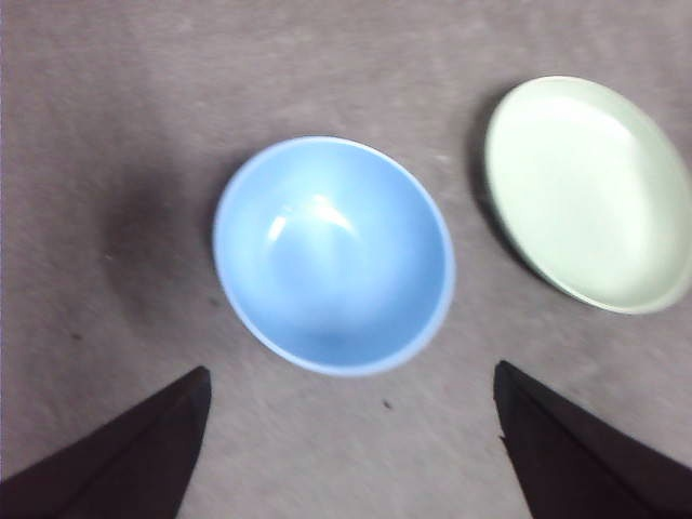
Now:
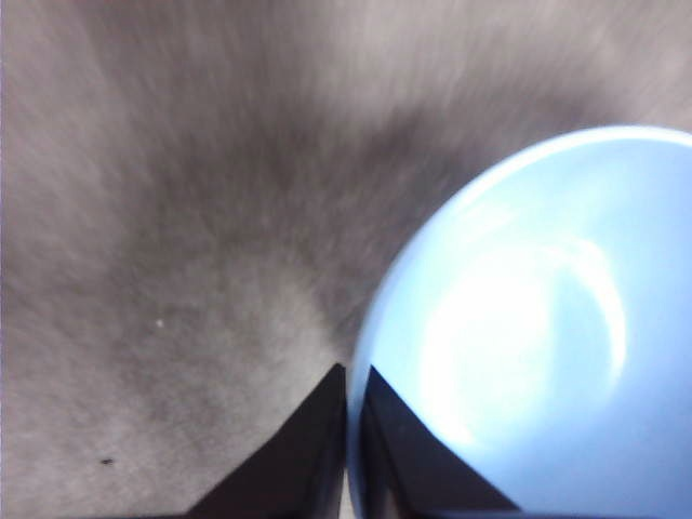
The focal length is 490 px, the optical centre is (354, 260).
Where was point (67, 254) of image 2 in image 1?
[57, 224]
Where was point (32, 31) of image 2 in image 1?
[42, 120]
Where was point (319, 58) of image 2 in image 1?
[192, 130]
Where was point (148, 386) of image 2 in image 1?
[102, 292]
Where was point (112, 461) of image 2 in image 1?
[80, 336]
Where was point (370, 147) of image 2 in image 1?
[222, 169]
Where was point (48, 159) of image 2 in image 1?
[48, 178]
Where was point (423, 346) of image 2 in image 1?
[256, 254]
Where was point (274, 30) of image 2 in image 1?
[167, 118]
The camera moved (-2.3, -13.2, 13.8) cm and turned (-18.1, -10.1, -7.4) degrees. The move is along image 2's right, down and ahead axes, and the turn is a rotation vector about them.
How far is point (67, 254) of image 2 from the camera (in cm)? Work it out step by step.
Same point in image 1: (57, 224)
Lens distortion: small
Without the rotation = (57, 224) rotated by (18.1, 10.1, 7.4) degrees = (162, 36)
Shift in y = 36 − 254 = -218 px
Pixels from centre = 36 − 260 = -224 px
Depth = (focal length × move down − pixels from centre × move ahead) / shift = (490 × (-13.2) − (-224) × 13.8) / (-218) = (-6468 − (-3091.2)) / (-218) = -3376.8 / (-218) = 15.5 cm
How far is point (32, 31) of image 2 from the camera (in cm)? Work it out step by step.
Same point in image 1: (42, 120)
Lens distortion: small
Without the rotation = (42, 120) rotated by (18.1, 10.1, 7.4) degrees = (145, -86)
Shift in y = -86 − 31 = -117 px
Pixels from centre = -86 − 260 = -346 px
Depth = (focal length × move down − pixels from centre × move ahead) / shift = (490 × (-13.2) − (-346) × 13.8) / (-117) = (-6468 − (-4774.8)) / (-117) = -1693.2 / (-117) = 14.5 cm
